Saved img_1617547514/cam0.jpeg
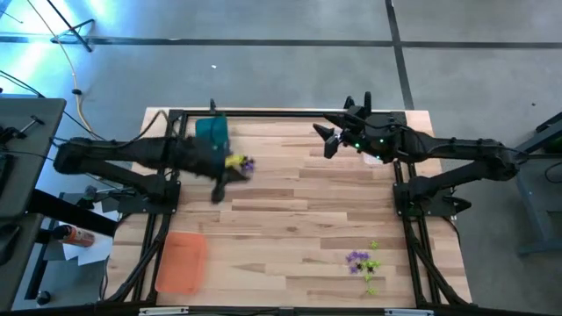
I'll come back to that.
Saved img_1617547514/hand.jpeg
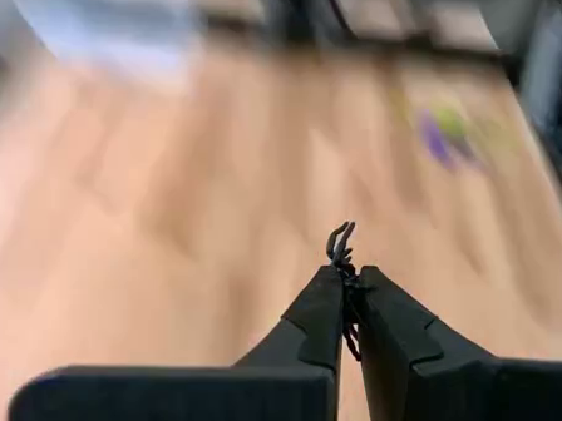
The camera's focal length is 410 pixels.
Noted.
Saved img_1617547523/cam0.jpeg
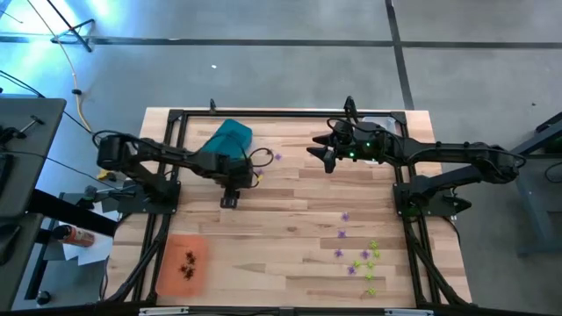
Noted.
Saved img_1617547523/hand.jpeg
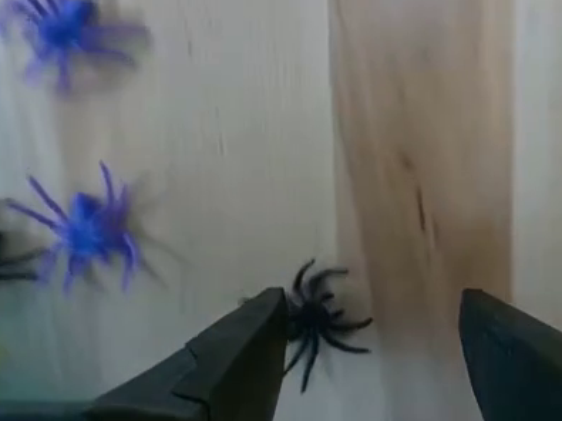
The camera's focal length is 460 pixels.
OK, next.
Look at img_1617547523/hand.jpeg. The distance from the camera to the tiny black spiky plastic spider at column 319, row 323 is 12cm.
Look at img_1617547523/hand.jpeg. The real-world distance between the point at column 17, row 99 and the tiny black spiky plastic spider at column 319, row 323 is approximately 10cm.
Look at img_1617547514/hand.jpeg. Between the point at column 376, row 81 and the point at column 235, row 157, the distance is 26cm.
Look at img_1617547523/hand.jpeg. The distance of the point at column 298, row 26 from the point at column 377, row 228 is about 5cm.
